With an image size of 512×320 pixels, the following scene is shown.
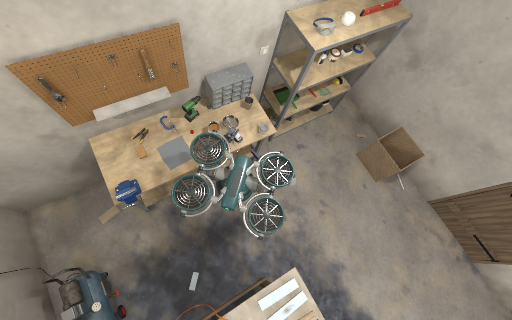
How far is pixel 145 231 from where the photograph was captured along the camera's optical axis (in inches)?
102.45

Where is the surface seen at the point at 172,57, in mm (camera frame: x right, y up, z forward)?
(-579, 710, 1662)

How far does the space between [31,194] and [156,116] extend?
142.1cm

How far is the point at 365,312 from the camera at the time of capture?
267.1 centimetres

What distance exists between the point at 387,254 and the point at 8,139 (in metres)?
3.761

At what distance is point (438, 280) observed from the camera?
293.4cm

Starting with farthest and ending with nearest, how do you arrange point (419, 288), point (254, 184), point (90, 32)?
point (419, 288)
point (254, 184)
point (90, 32)

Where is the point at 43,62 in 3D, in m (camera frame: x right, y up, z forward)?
(-1.114, 0.511, 1.257)

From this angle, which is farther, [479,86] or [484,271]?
[484,271]

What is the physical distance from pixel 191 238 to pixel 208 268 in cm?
36.8

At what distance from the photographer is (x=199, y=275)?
8.322 ft

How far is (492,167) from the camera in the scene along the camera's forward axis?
2.450 m

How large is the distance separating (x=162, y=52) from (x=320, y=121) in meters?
2.462

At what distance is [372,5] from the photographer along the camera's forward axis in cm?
206.0

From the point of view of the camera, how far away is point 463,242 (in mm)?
3082

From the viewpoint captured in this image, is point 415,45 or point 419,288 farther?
point 419,288

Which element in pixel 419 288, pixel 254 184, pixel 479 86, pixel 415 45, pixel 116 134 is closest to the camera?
pixel 254 184

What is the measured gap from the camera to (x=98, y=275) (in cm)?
222.5

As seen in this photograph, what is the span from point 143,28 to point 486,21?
8.937 ft

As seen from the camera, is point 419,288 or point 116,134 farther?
point 419,288

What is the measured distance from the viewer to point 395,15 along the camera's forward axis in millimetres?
2062

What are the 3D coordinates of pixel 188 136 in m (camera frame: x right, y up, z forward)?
(-0.599, 0.209, 2.129)

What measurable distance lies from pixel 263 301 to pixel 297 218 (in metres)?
1.245
